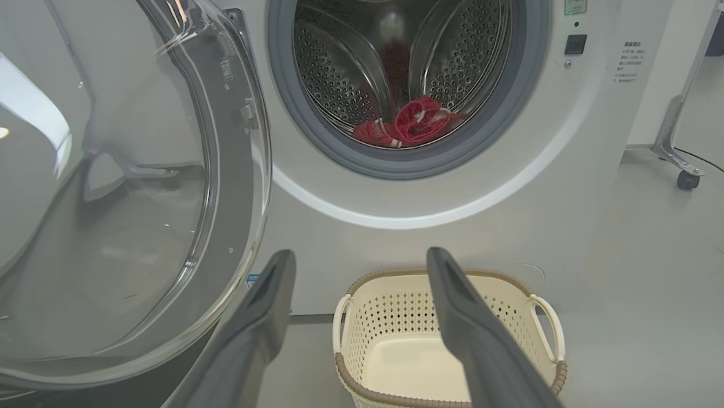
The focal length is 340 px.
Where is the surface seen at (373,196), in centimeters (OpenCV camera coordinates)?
(1.6, -1.0, 45.3)

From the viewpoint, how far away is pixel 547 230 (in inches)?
18.12

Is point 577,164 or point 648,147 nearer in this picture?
point 577,164

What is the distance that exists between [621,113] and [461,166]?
7.02 inches

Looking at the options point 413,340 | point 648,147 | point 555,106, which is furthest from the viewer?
point 648,147

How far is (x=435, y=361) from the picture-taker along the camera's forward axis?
51.3 cm

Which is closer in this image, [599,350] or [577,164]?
[577,164]

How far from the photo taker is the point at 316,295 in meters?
0.556

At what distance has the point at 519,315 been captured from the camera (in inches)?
17.47

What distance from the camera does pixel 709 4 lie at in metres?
0.772

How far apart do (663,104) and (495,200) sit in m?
0.841

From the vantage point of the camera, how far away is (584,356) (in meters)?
0.564

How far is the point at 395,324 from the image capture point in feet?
1.777

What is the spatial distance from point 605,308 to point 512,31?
585 millimetres

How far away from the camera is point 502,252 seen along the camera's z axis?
486 millimetres

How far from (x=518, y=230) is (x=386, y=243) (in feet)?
0.598

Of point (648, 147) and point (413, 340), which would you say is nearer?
point (413, 340)

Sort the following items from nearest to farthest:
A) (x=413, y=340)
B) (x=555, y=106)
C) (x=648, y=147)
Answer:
(x=555, y=106) → (x=413, y=340) → (x=648, y=147)

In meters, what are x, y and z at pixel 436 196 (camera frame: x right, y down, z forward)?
(0.099, -0.010, 0.451)

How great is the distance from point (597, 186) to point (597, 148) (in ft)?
0.176

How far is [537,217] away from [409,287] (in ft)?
0.673

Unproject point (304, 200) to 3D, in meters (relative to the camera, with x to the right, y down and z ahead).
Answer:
(-0.077, -0.005, 0.446)

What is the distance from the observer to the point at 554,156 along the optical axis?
0.406m
